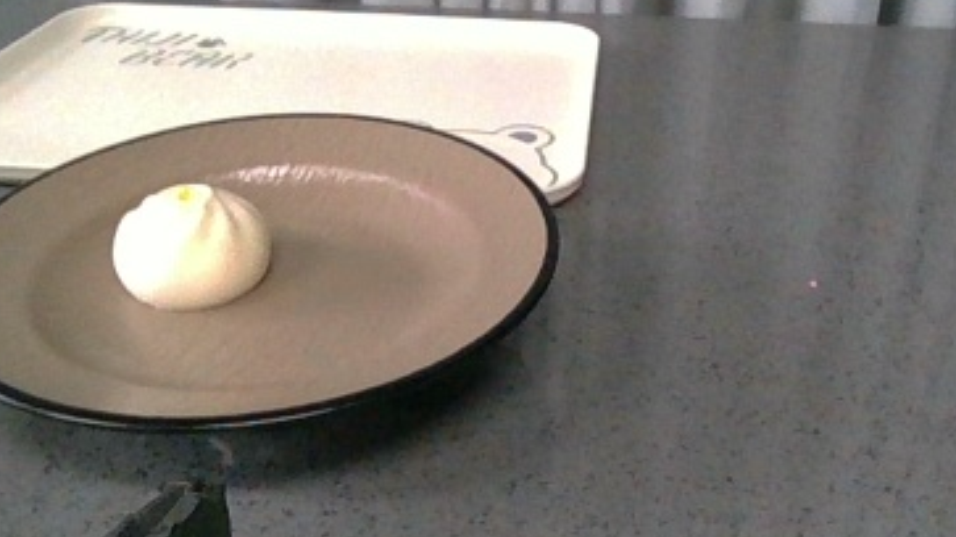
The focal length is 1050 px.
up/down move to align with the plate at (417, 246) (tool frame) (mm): 135 down
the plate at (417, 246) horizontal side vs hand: left
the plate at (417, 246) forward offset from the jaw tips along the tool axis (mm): 301
